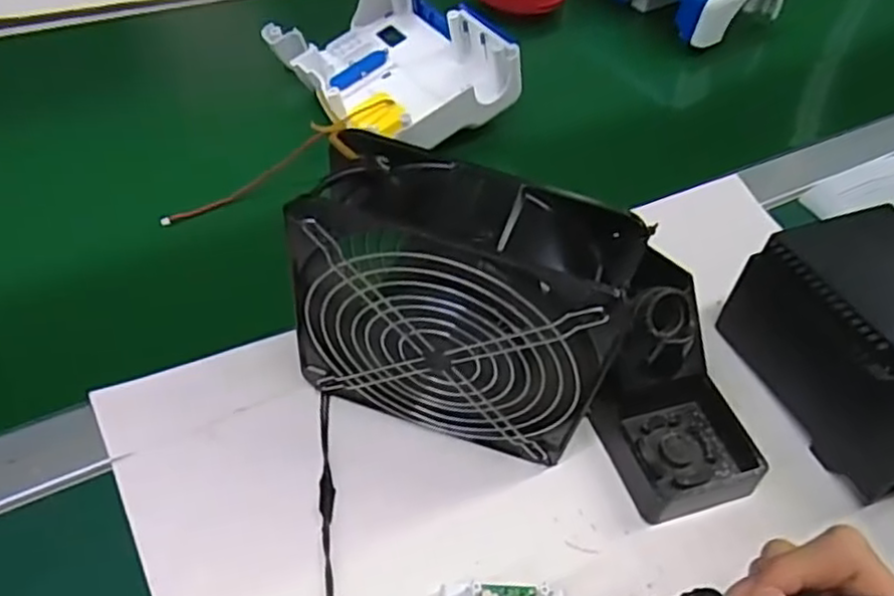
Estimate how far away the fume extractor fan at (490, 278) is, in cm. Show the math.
Edge pixels: (283, 217), (626, 327)
Physical span ≈ 18.2 cm
Span in the image = √((626 − 283)² + (327 − 217)²) = 360 px
Focal length ≈ 710 px
Depth = focal length × physical span / span in the image = 710 × 18.2 / 360 = 35.9 cm
